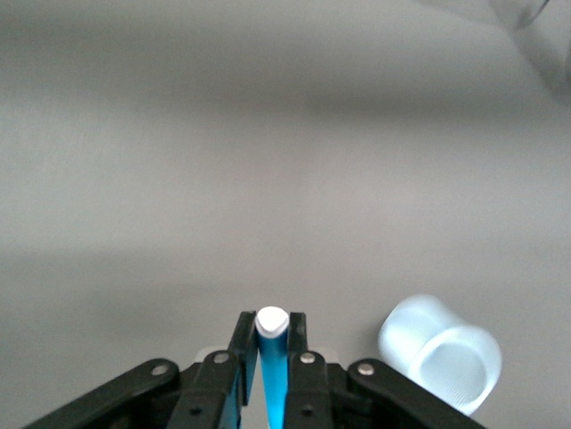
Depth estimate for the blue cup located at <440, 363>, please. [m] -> Along the camera's viewing axis, the blue cup located at <440, 363> is 0.397 meters out.
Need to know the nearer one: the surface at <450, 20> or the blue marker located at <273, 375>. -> Of the surface at <450, 20> and the blue marker located at <273, 375>, the one in front from the camera's view is the blue marker located at <273, 375>.
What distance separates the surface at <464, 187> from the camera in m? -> Looking through the camera, the surface at <464, 187> is about 0.427 meters away.
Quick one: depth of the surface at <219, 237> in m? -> Seen from the camera, the surface at <219, 237> lies at a depth of 0.402 meters.
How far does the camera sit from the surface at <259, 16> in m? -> The camera's distance to the surface at <259, 16> comes out to 0.382 meters.
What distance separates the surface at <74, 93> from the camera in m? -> Seen from the camera, the surface at <74, 93> lies at a depth of 0.372 meters.
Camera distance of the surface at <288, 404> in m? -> The camera is separated from the surface at <288, 404> by 0.088 meters.
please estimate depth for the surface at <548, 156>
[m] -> The range from the camera to the surface at <548, 156> is 0.433 meters.
